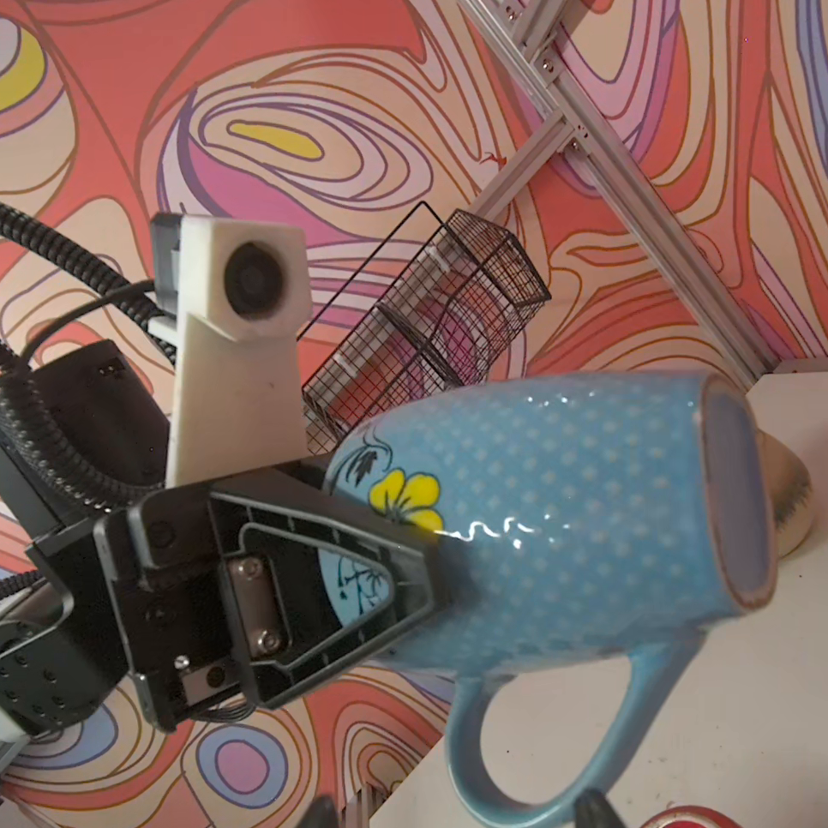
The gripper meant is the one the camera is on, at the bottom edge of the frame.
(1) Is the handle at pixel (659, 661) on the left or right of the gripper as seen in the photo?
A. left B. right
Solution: B
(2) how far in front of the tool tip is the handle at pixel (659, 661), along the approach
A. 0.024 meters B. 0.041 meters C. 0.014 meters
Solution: B
